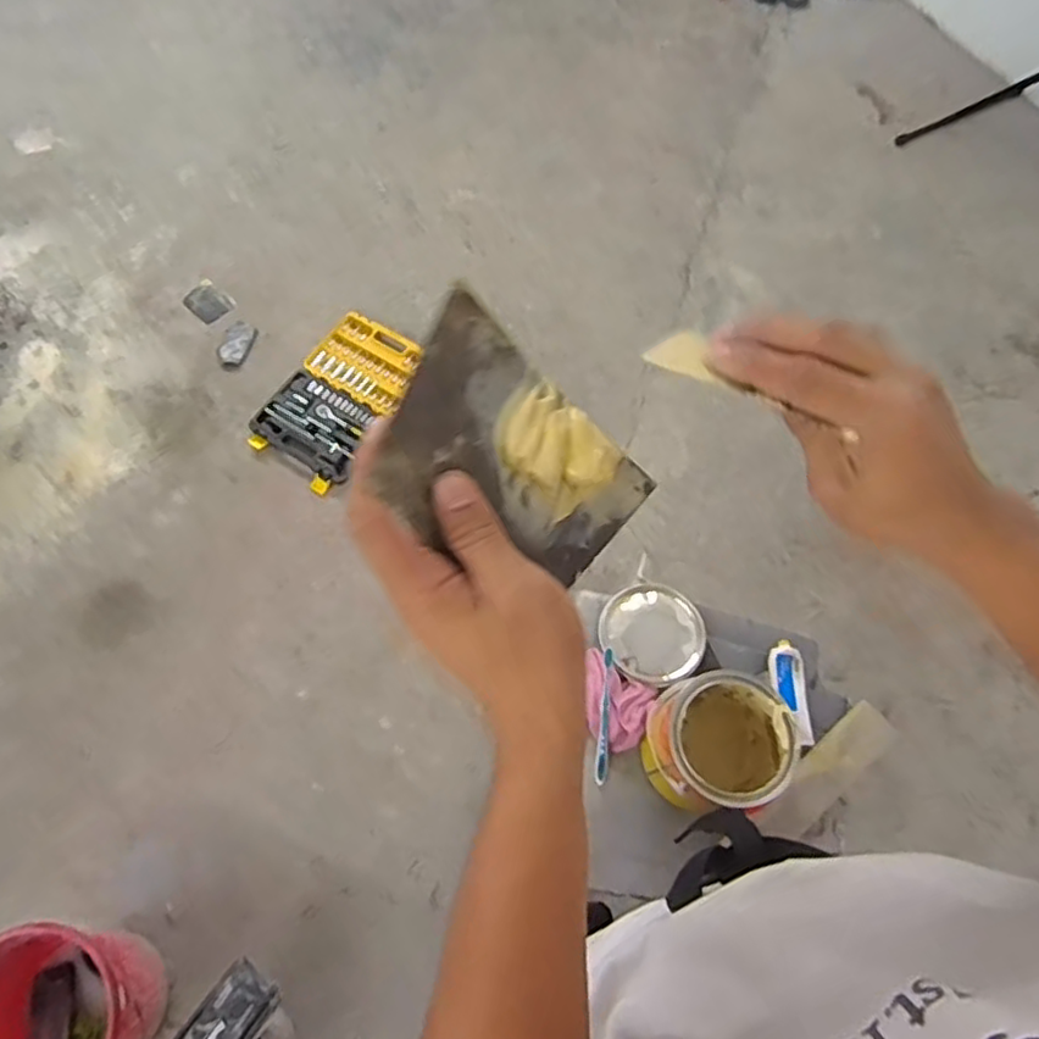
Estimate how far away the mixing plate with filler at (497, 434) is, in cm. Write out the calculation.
Opposite edges: (411, 377), (590, 566)
Real size across the view ≈ 11.8 cm
Apparent size = √((590 - 411)² + (566 - 377)²) = 260 px
Focal length ≈ 760 px
Depth = focal length × real size / apparent size = 760 × 11.8 / 260 = 34.5 cm
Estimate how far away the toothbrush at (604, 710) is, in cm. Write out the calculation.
Opposite edges: (607, 649), (601, 786)
Real size across the view ≈ 18.8 cm
Apparent size = √((607 - 601)² + (786 - 649)²) = 137 px
Depth = focal length × real size / apparent size = 760 × 18.8 / 137 = 104.3 cm
